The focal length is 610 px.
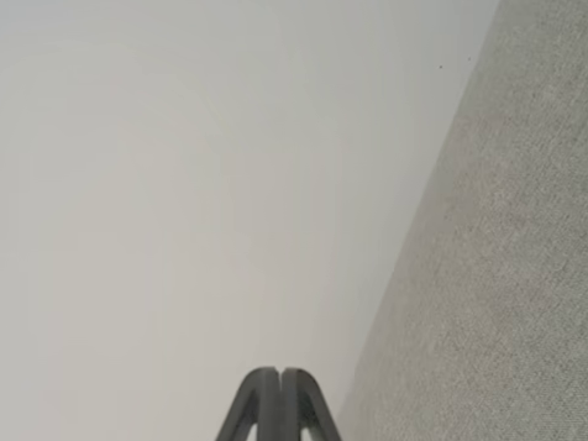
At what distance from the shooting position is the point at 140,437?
0.757 metres

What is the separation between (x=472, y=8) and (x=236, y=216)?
0.301 m

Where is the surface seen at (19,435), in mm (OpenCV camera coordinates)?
(-346, 270, 728)

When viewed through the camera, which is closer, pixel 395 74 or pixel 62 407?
pixel 395 74

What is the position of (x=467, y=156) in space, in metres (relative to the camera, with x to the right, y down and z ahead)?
(0.094, -0.034, 0.342)

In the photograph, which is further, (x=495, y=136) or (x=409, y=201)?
(x=409, y=201)

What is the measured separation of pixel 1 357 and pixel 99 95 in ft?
1.099

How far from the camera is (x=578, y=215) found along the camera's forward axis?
0.228 metres

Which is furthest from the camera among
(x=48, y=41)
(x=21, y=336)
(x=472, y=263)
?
(x=21, y=336)

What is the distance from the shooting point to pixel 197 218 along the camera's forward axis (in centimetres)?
65.0

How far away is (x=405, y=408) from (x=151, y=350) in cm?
44.2

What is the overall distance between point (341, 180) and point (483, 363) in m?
0.390

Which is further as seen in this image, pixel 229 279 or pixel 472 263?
pixel 229 279

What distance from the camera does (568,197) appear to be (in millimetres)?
237

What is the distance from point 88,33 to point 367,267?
1.214ft

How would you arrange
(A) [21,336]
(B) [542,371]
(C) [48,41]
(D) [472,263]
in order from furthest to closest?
1. (A) [21,336]
2. (C) [48,41]
3. (D) [472,263]
4. (B) [542,371]

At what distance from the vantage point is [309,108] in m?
0.608

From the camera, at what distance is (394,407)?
1.177 feet

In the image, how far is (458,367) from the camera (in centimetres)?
28.9

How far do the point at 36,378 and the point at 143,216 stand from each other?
0.251 meters

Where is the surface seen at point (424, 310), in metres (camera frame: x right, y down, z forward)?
(0.074, 0.052, 0.346)

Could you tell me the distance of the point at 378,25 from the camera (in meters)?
0.579

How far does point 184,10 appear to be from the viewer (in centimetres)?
56.3
